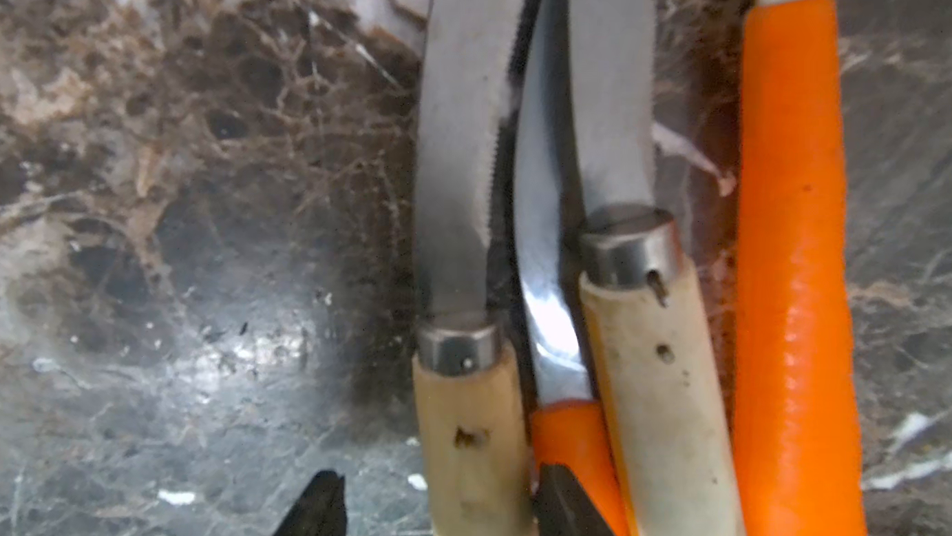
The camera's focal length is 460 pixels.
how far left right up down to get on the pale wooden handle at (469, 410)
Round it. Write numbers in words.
Zero centimetres to the right, two centimetres up.

